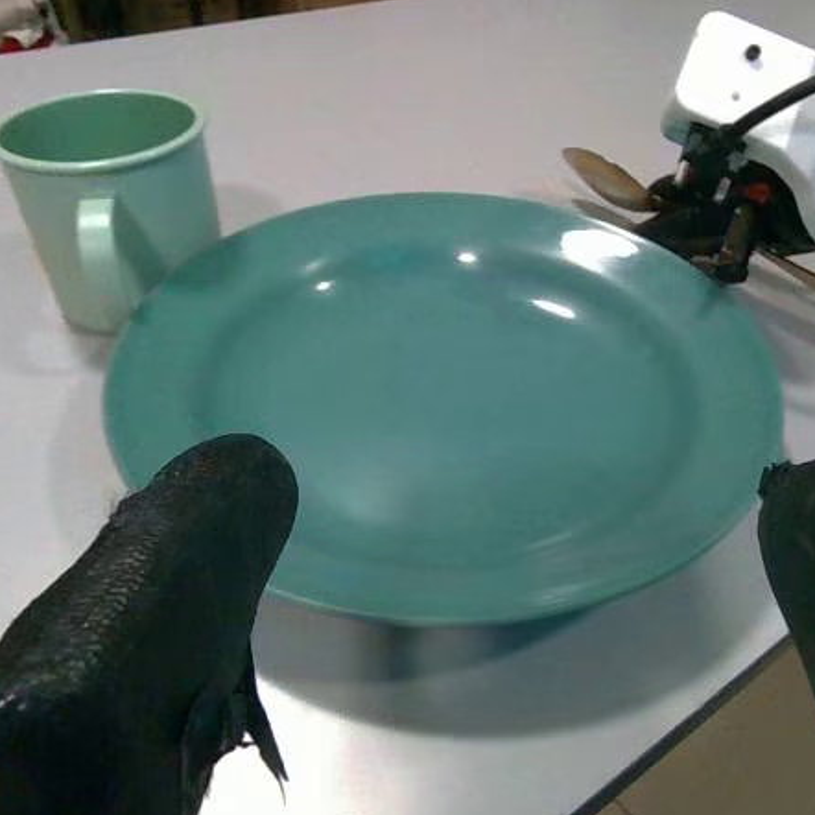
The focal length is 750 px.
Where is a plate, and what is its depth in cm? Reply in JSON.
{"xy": [520, 412], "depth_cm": 27.5}
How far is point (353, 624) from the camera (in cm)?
21.3
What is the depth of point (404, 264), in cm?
33.2
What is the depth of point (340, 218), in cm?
33.1
